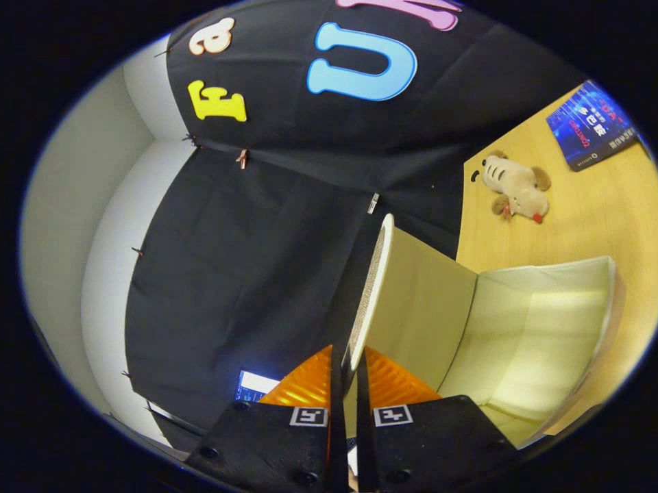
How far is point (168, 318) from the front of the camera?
84.1 centimetres

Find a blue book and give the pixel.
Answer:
(594, 127)

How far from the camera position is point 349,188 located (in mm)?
1084

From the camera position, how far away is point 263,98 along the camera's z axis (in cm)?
71.4

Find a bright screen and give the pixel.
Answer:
(253, 385)

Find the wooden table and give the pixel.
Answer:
(618, 212)

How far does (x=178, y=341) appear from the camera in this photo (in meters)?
0.812

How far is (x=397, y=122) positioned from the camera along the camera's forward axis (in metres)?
0.670

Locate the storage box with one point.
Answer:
(543, 329)

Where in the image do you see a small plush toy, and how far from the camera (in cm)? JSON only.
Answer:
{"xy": [519, 188], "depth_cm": 32.2}

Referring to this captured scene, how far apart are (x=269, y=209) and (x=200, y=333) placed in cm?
74.9

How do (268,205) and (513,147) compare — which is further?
(268,205)

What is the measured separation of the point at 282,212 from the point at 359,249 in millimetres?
413

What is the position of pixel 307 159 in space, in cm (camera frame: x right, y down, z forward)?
(-11.8, -50.9, 107.3)

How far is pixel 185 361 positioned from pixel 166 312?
29.0 cm

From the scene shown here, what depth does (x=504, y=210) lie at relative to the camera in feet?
1.163

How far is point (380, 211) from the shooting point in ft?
3.446

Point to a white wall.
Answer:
(104,274)

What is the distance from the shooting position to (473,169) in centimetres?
61.7

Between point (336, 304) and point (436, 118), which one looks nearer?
point (436, 118)

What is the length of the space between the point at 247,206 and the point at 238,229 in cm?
14.0

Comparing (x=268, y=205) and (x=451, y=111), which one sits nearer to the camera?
(x=451, y=111)

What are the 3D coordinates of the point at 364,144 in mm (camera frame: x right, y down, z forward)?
(140, -501, 864)
